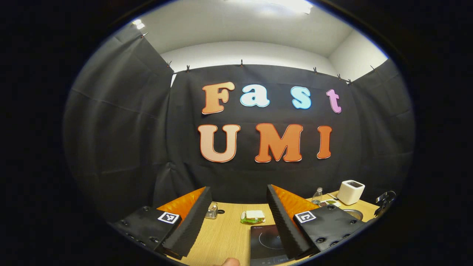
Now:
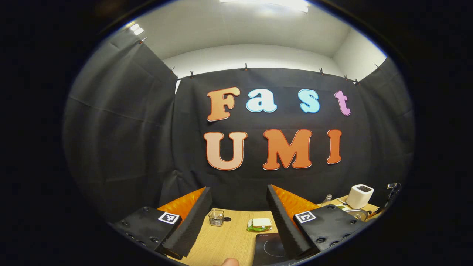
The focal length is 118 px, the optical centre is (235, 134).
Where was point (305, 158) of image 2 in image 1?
[295, 152]
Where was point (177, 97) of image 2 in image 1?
[173, 90]
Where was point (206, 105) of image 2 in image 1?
[200, 99]
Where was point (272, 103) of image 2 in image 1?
[265, 98]
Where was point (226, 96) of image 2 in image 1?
[221, 91]
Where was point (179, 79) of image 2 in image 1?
[175, 73]
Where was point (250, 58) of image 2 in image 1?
[246, 55]
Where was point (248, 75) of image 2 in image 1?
[243, 71]
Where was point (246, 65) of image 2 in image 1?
[241, 62]
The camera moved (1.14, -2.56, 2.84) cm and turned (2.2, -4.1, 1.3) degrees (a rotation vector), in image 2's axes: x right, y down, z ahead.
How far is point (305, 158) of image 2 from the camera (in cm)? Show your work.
Same point in image 1: (295, 152)
Lens distortion: too large to triangulate
Depth by eye ≈ 71.8 cm
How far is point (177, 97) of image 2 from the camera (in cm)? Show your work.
Same point in image 1: (173, 90)
Lens distortion: too large to triangulate
Depth by eye ≈ 100.5 cm
